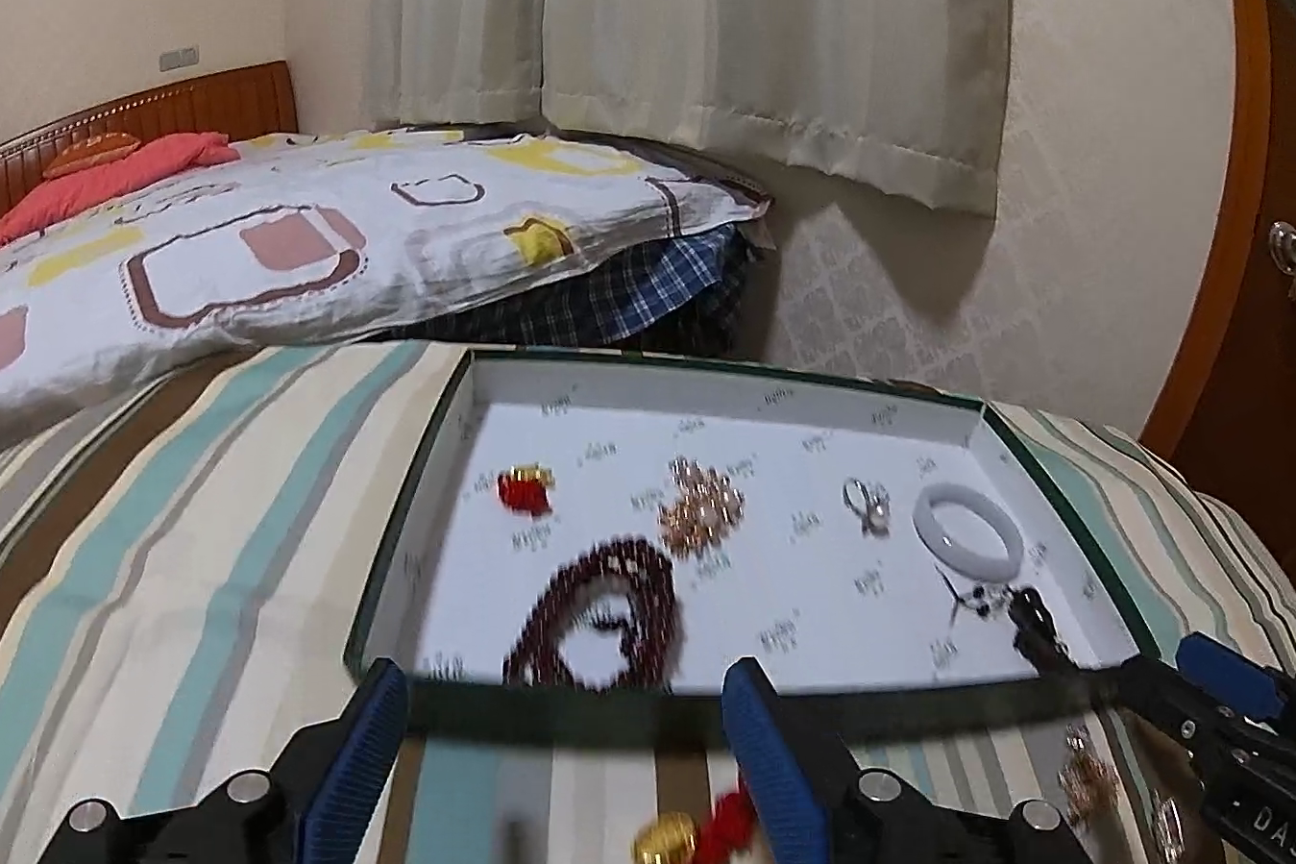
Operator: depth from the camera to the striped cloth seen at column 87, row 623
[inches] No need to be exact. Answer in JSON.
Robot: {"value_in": 8}
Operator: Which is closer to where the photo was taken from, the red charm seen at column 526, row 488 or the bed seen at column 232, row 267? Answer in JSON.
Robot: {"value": "red charm"}
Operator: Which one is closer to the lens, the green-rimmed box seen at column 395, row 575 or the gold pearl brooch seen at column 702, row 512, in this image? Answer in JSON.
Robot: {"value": "green-rimmed box"}
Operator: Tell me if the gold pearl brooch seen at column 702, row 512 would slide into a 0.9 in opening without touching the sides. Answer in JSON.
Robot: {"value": false}
